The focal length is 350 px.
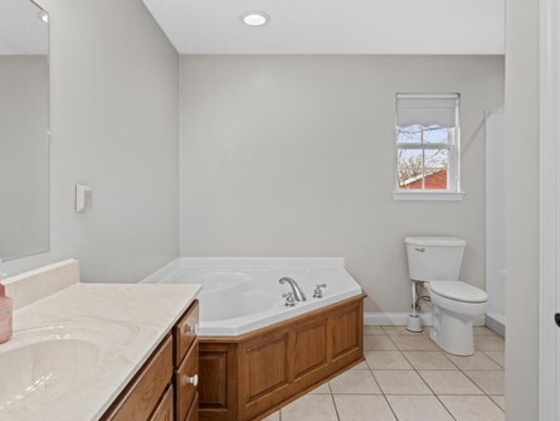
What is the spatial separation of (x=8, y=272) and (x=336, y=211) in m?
2.55

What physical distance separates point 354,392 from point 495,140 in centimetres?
255

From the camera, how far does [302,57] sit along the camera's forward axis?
320cm

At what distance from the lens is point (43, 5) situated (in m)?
1.30

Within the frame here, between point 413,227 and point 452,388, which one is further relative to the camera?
point 413,227

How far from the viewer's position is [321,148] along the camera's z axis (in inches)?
128

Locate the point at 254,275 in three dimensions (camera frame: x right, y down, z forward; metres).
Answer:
(-0.22, 0.56, 3.12)

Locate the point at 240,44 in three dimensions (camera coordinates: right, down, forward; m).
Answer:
(-0.34, -1.44, 2.97)

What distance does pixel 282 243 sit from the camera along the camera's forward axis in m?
3.27

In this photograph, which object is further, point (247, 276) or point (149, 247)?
point (247, 276)

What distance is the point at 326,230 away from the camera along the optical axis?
3.28 metres

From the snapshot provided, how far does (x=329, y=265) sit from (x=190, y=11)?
2340 mm

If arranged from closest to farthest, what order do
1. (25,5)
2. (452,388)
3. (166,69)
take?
(25,5) < (452,388) < (166,69)

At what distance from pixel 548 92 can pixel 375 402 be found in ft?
6.37

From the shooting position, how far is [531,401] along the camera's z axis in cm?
102

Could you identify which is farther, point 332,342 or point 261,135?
point 261,135

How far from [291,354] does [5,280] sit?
156 cm

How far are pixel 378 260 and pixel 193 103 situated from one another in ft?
7.36

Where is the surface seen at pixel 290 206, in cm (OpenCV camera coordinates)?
(9, -5, 327)

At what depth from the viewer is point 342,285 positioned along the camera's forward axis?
2.91 m

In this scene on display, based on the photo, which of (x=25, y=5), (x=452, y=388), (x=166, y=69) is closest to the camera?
(x=25, y=5)

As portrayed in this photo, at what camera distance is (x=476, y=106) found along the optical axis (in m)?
3.27

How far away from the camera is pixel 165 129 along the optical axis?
9.30 ft
